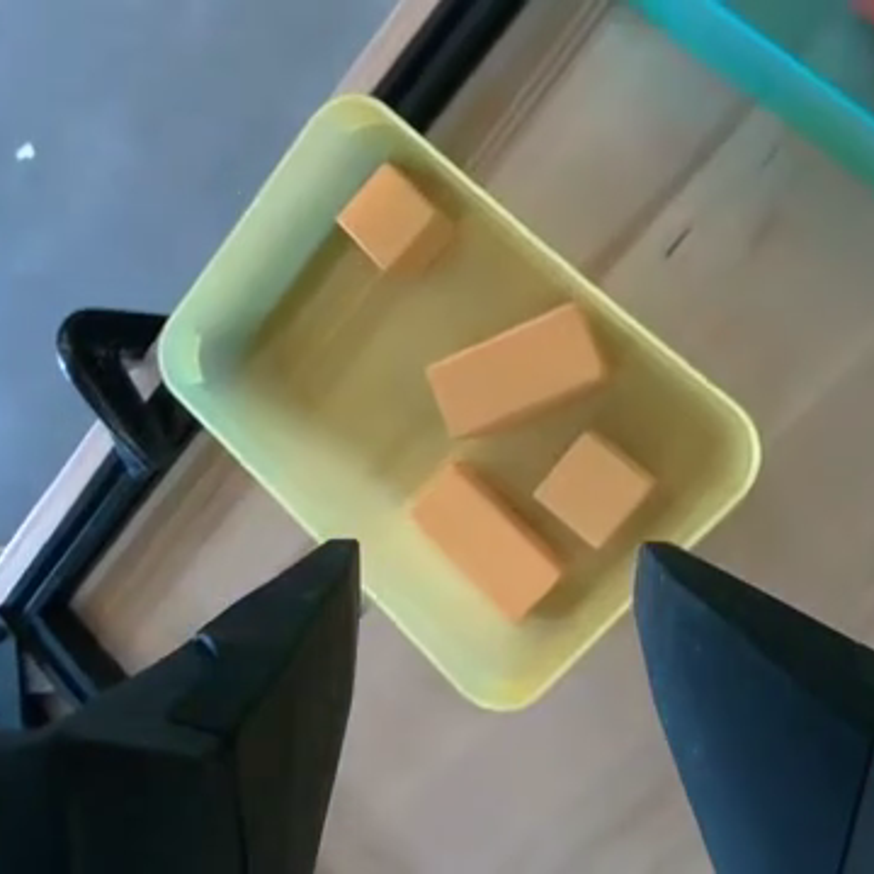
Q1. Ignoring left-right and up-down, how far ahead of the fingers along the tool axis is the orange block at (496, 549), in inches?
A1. 6.8in

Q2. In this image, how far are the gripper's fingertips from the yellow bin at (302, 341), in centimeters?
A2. 25.0cm

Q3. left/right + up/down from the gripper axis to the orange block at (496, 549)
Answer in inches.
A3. 0.4in to the right; 3.3in down

